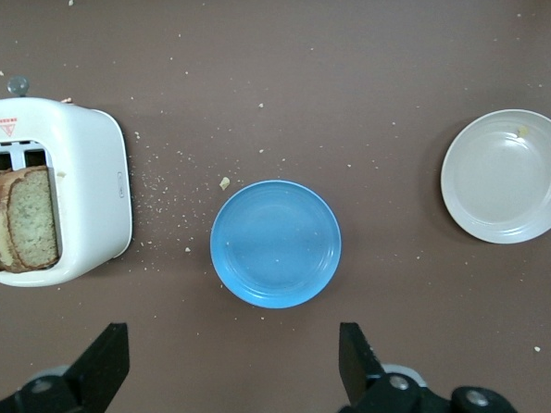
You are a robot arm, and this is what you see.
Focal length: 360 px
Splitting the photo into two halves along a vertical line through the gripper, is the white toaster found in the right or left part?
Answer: left
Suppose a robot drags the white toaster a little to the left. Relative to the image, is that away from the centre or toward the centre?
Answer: away from the centre
